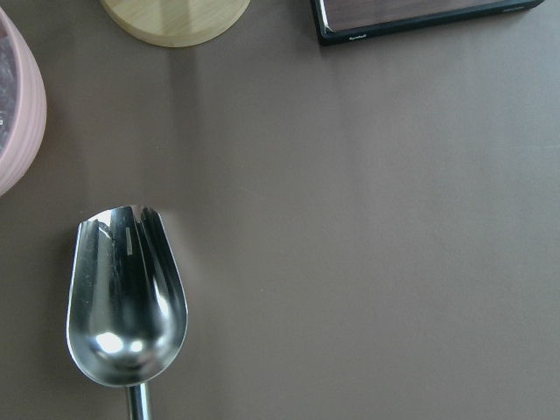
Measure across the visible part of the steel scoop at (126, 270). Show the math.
Real size ≈ 14.9 cm
Edges: (126, 206), (126, 388)
Size in the image = 388 - 206 = 182 px
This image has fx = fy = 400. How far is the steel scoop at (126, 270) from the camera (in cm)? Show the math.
Distance = focal length * real size / size in the image = 400 * 14.9 / 182 = 32.7 cm
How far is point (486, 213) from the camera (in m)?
0.370
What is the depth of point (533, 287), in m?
0.368
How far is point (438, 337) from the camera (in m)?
0.365
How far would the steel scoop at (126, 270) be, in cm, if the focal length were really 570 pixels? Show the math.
Distance = focal length * real size / size in the image = 570 * 14.9 / 182 = 46.7 cm
